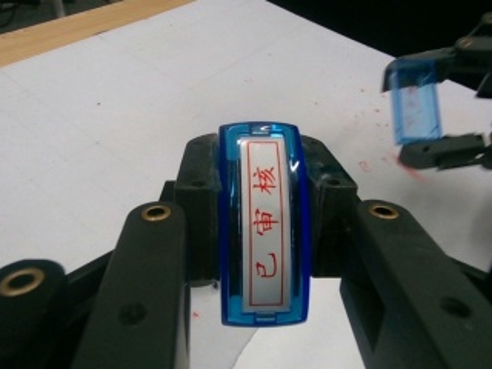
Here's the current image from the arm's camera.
the blue plastic rectangular stamp at x=263, y=197 grip opening (centimetres) = 2.3
max dimension of the blue plastic rectangular stamp at x=263, y=197 (centimetres) = 5.7
lens-to-blue plastic rectangular stamp at x=263, y=197 distance (centimetres) = 8.9
